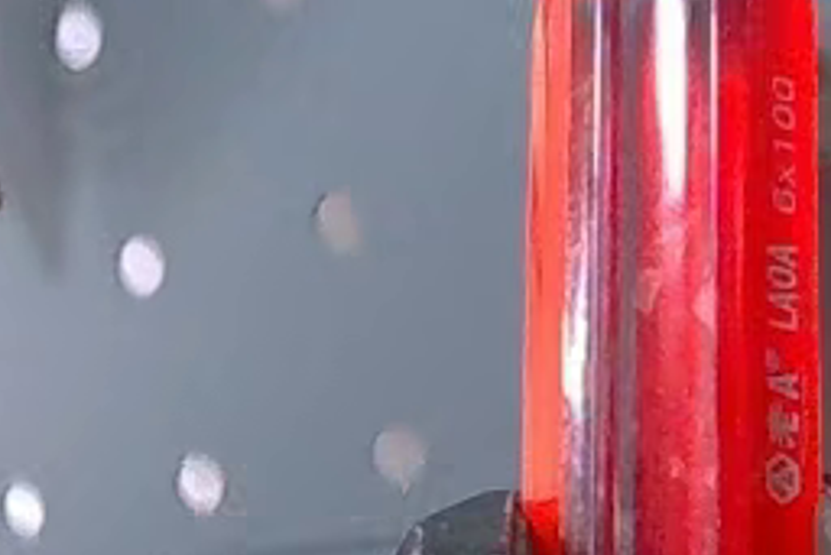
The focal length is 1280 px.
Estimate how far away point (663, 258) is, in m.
0.10
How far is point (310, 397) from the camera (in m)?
0.14
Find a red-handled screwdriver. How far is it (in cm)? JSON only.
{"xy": [673, 449], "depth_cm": 9.4}
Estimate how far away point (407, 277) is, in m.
0.13
